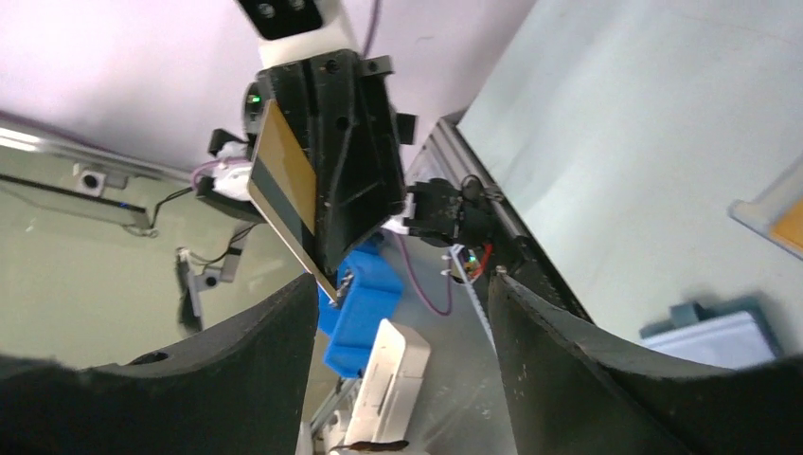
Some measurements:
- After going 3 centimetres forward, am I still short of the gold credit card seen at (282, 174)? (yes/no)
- yes
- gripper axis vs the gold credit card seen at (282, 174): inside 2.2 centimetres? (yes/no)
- no
